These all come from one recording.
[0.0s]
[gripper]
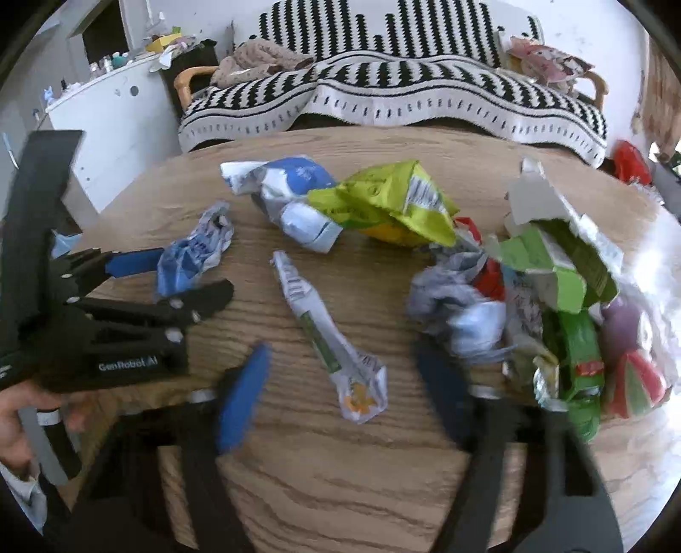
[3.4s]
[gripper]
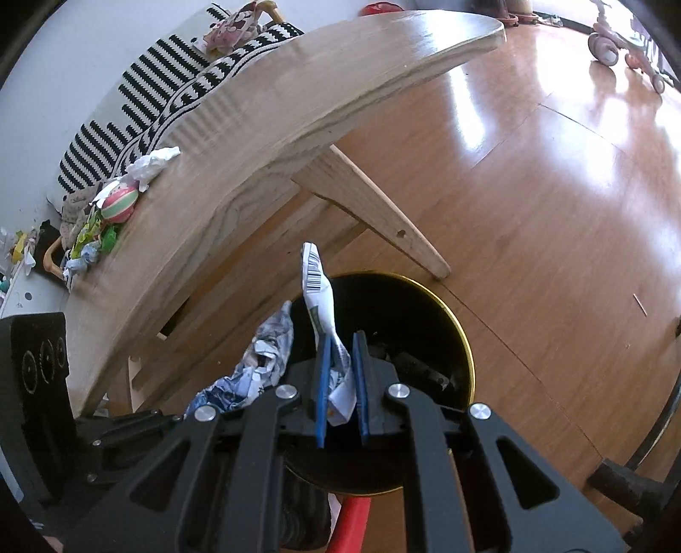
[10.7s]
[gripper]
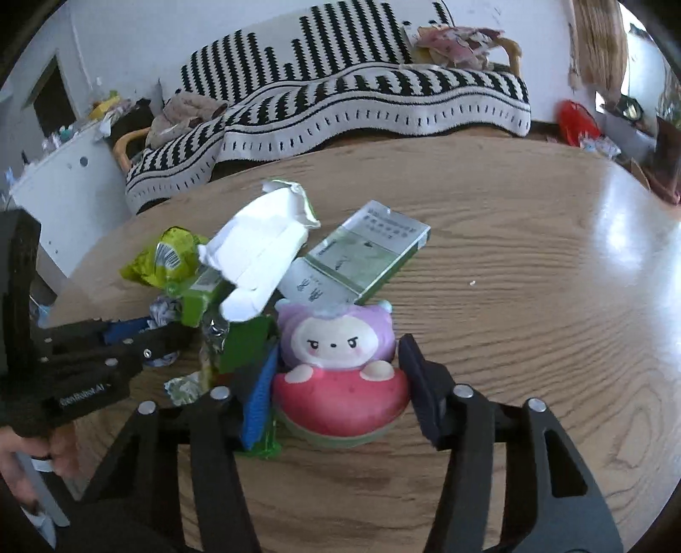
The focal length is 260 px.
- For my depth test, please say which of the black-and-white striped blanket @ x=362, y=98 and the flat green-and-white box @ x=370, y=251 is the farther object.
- the black-and-white striped blanket
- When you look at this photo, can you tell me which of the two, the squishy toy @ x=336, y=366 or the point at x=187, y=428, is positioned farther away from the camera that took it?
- the squishy toy @ x=336, y=366
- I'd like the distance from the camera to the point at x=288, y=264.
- 0.17 metres
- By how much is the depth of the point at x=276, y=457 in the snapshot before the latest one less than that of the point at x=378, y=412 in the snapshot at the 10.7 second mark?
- 0.03 metres
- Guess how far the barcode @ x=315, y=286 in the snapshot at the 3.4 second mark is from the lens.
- 0.15 metres
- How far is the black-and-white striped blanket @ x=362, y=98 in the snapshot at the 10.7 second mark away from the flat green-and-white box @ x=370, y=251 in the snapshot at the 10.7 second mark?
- 0.71 metres
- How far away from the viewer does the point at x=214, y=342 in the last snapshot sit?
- 0.13 metres
